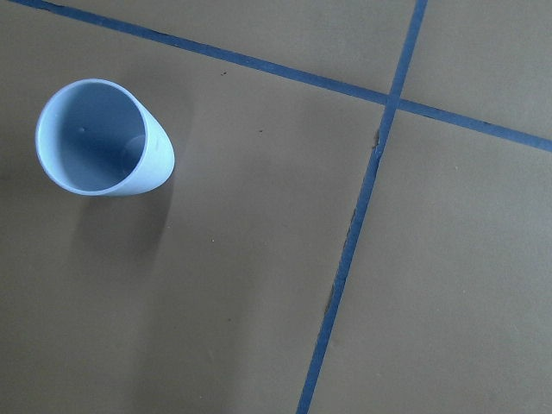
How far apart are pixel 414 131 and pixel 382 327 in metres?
0.181

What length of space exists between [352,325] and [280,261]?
0.087m

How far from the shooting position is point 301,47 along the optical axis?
0.374 meters

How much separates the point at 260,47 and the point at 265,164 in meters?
0.111

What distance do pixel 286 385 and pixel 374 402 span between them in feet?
0.264

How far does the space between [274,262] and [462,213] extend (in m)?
0.177

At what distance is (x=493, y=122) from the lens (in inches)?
14.39

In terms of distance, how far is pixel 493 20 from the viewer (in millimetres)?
370

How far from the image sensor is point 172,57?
377 mm

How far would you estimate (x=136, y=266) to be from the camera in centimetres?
36.9

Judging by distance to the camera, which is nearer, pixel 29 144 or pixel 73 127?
pixel 73 127

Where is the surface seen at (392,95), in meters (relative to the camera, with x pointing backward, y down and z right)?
(-0.369, -0.102, 0.107)

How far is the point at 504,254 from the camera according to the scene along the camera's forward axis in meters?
0.360

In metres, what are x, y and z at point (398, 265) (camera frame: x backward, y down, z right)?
(-0.363, 0.054, 0.111)

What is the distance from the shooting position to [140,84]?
1.235 feet

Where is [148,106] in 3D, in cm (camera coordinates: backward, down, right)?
(-37.5, -9.3, -12.1)

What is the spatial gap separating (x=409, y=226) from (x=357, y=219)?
47 mm

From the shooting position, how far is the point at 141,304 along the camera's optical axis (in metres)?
0.367

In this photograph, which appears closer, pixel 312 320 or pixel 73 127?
pixel 73 127

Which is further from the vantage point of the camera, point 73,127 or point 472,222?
point 472,222

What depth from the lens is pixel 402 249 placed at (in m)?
0.363
